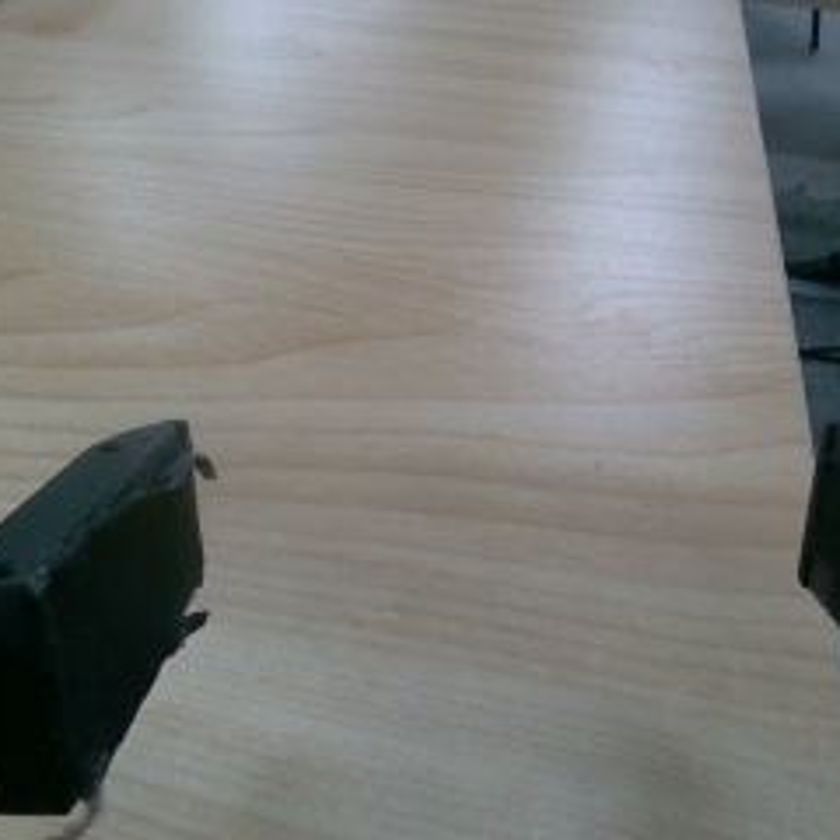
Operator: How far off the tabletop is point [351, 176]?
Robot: It's 0 inches up.
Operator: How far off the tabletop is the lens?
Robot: The camera is at 5 inches.
